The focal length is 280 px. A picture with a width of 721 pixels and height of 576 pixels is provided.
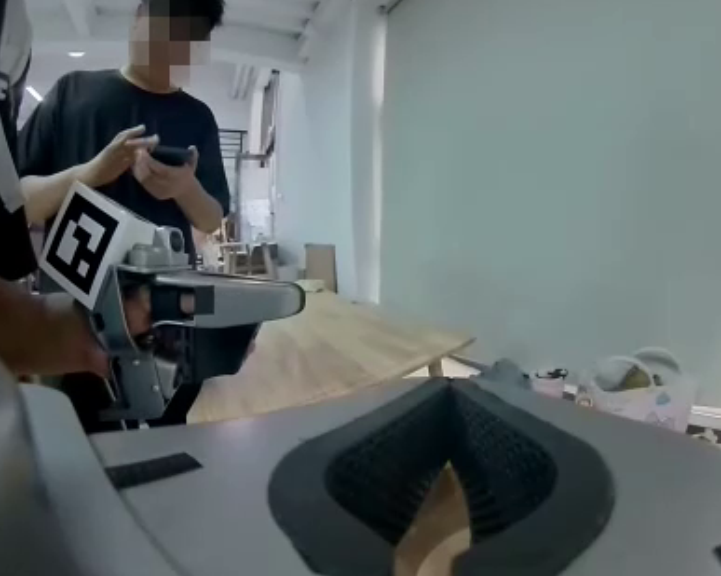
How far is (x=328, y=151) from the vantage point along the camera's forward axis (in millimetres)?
1844

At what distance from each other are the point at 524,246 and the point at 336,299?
985 millimetres

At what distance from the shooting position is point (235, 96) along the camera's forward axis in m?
7.238

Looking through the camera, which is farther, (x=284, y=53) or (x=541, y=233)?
(x=284, y=53)

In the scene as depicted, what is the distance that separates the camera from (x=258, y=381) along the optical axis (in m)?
0.742

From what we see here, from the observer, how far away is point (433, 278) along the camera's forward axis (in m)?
1.341

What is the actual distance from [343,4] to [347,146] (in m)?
1.188

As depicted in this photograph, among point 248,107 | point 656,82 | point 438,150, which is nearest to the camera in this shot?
point 656,82

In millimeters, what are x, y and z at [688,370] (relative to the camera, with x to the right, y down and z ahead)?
(867, 284, 444)

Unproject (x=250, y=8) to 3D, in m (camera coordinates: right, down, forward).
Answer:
(-1.108, -2.206, 1.732)

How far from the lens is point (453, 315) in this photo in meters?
1.259

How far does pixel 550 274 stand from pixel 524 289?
4.82 inches

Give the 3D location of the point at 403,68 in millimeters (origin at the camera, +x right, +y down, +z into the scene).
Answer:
(170, -1223, 1295)

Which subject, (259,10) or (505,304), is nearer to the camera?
(505,304)

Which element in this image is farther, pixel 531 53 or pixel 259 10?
pixel 259 10

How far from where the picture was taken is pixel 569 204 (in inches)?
27.28

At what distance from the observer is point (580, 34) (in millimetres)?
487

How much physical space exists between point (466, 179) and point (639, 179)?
675 mm

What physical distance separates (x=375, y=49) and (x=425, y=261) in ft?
4.662

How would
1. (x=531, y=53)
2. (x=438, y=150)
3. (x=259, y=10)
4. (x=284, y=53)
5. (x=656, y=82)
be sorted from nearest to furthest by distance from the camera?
(x=656, y=82)
(x=531, y=53)
(x=438, y=150)
(x=259, y=10)
(x=284, y=53)

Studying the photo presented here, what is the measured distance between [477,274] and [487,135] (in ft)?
1.900

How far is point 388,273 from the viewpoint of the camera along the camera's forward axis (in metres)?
1.681

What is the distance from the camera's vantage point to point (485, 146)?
0.937 meters
